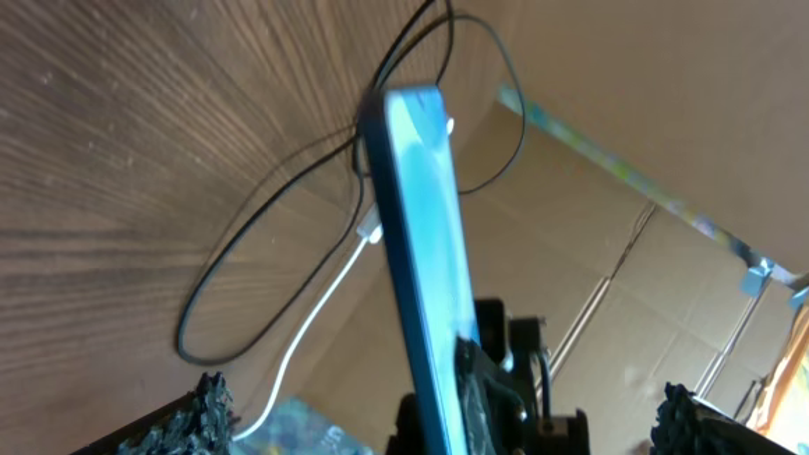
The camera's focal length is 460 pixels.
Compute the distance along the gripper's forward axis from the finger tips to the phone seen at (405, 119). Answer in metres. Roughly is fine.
0.05m.
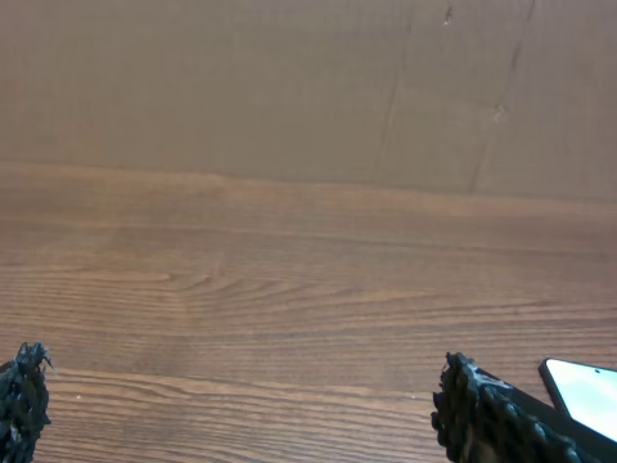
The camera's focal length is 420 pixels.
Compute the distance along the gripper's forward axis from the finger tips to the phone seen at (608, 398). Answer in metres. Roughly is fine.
0.14m.
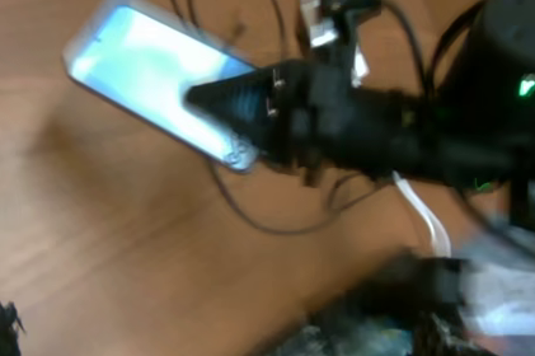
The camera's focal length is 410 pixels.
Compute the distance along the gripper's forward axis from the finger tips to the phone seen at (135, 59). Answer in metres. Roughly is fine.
0.24m.
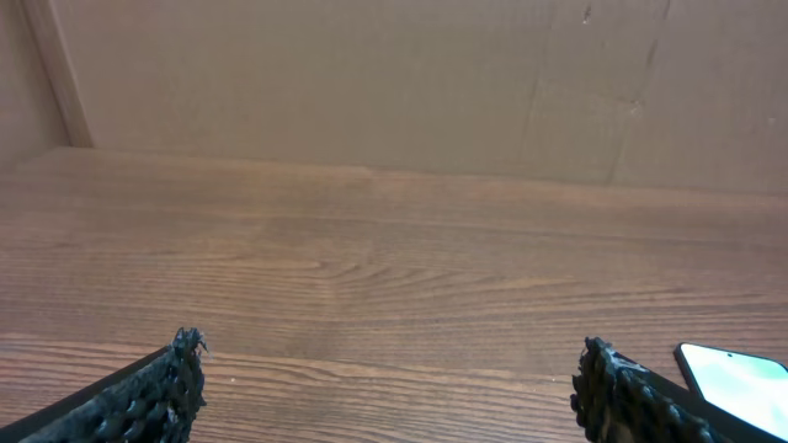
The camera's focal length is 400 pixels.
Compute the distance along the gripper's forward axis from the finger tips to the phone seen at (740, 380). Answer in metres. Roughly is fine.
0.14m.
